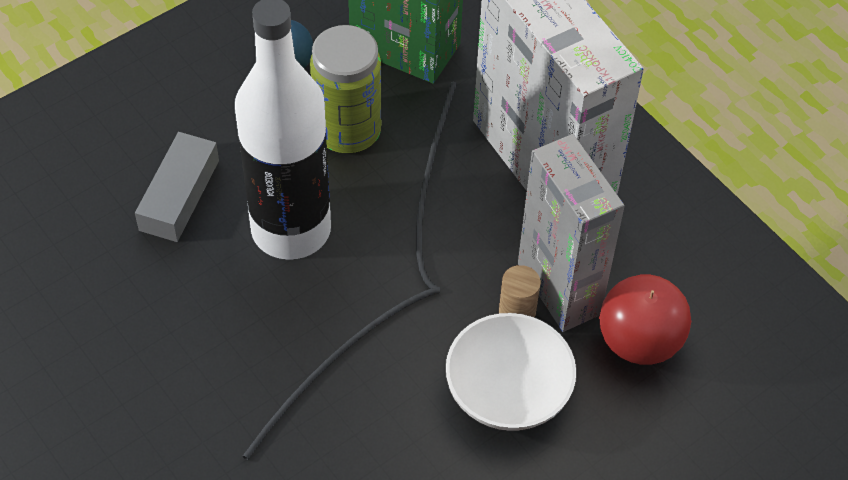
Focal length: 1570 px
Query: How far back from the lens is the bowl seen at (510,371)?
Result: 1.40 m.
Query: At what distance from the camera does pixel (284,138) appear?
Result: 1.32 m.
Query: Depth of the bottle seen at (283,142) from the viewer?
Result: 1.32 m.
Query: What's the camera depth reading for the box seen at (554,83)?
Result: 1.36 m.
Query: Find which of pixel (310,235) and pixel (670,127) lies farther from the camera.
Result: Pixel (670,127).
